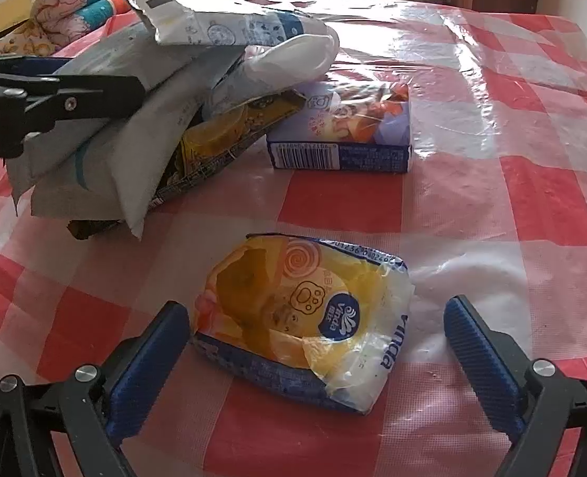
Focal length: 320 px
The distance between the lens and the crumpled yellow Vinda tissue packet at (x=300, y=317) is 109 mm.
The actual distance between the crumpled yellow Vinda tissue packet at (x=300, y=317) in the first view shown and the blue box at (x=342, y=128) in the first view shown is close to 97 mm.
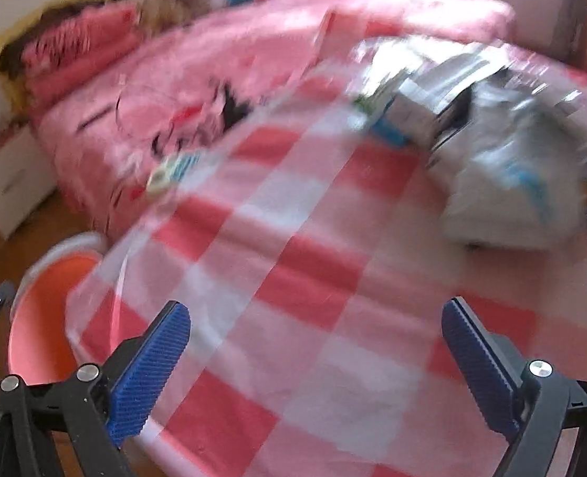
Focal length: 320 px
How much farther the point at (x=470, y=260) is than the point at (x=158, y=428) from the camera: 24 mm.
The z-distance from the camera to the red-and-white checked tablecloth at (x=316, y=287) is 200 mm.
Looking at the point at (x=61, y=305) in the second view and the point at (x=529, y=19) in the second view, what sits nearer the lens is the point at (x=61, y=305) in the second view.
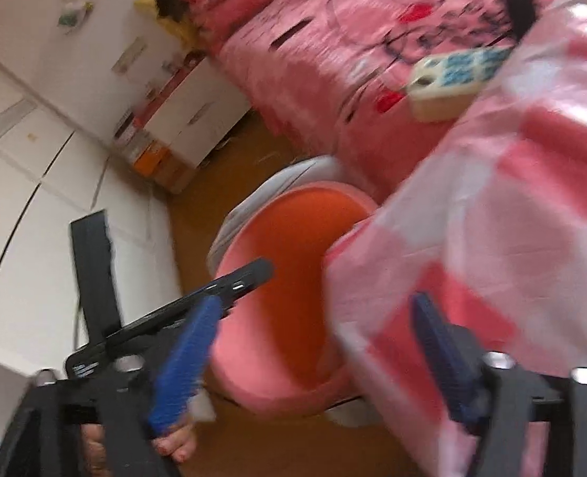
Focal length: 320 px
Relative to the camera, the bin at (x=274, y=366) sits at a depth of 318 mm.
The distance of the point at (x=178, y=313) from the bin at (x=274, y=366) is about 173 mm.
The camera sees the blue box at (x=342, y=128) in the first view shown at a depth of 156 mm.
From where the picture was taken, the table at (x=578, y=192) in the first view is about 138 mm away.
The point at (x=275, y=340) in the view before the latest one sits 184 mm from the camera.
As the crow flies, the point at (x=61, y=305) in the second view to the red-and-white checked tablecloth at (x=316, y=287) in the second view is 404 mm.
